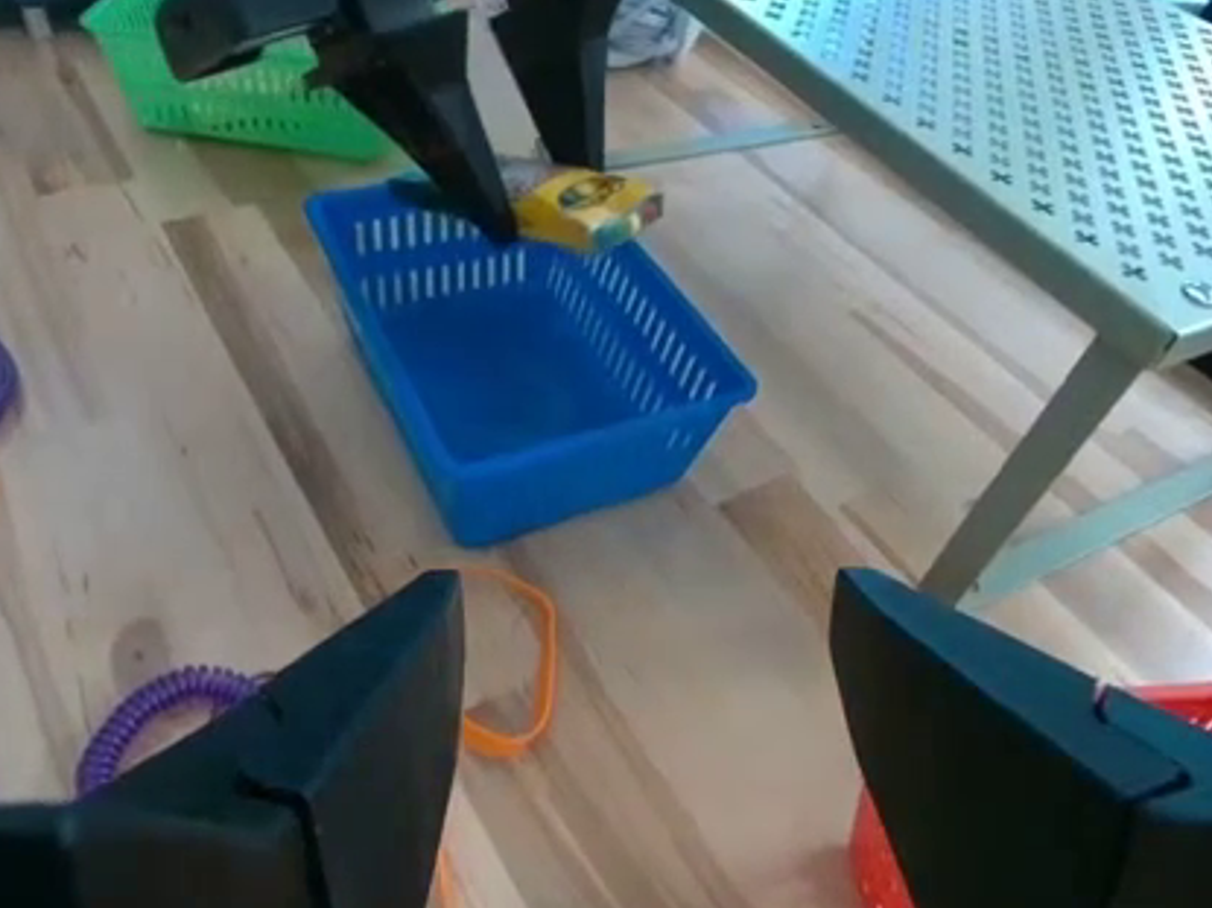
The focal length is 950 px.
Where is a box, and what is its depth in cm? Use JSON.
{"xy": [588, 202], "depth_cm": 29.6}
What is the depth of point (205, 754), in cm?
6.3
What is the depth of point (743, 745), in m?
0.29
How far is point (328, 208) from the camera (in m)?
0.36
